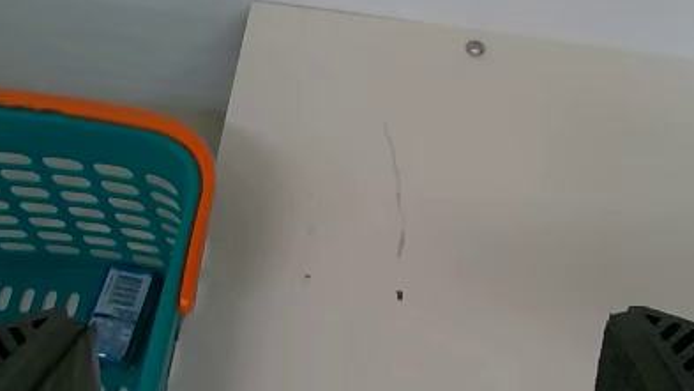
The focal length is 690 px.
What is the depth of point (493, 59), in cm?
51.5
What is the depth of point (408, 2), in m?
0.510
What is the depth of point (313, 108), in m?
0.480
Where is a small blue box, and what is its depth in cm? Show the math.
Pixel: (120, 312)
Edges: (103, 357), (131, 272)
Size in the image = √((131 − 103)² + (357 − 272)²) = 89 px
Real size ≈ 7.0 cm
Distance = focal length × real size ÷ size in the image = 690 × 7.0 ÷ 89 = 54.3 cm
